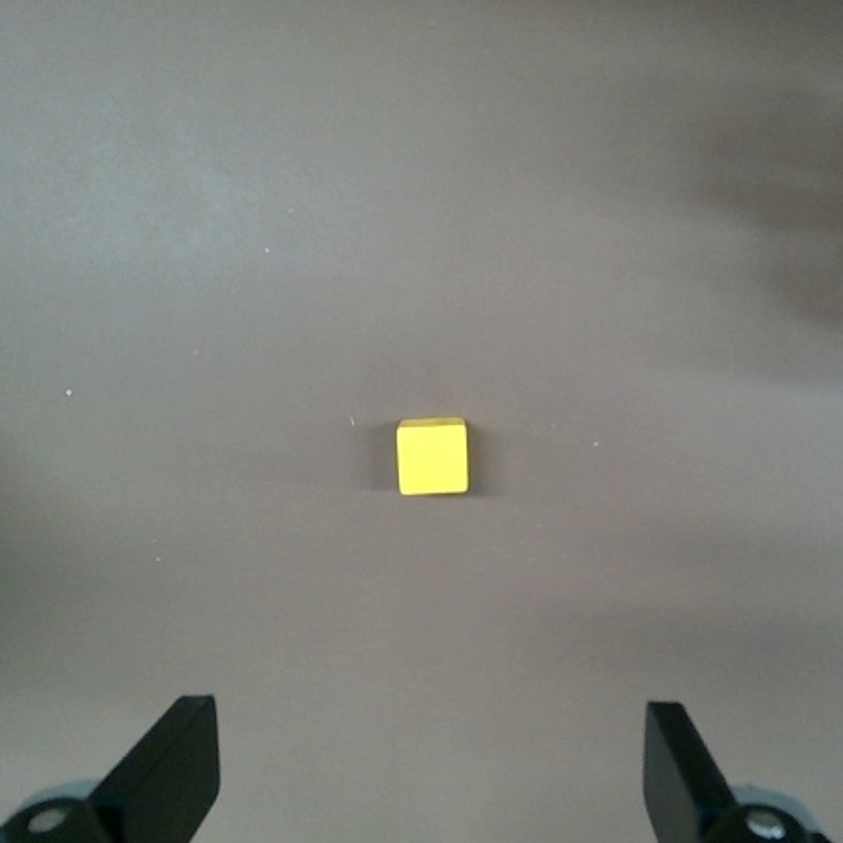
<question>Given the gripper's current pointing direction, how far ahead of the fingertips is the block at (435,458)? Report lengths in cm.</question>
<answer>36.5</answer>
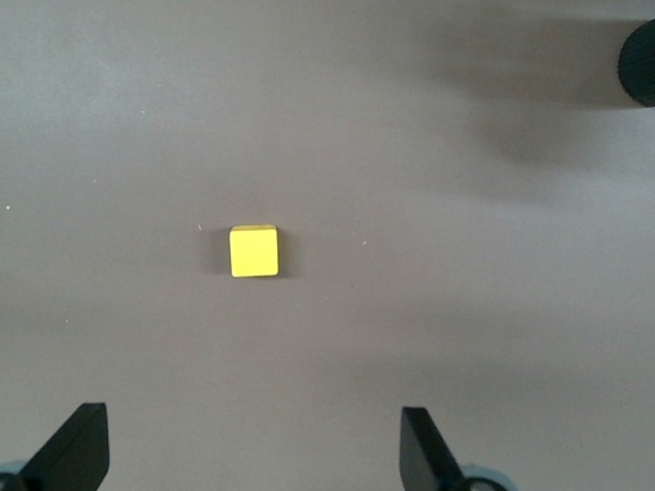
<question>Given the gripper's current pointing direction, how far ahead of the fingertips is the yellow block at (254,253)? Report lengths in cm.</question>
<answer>37.0</answer>
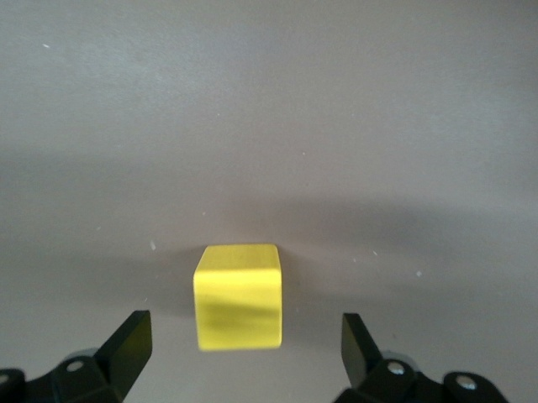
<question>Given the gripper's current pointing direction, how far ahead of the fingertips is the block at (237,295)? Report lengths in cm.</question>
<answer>1.9</answer>
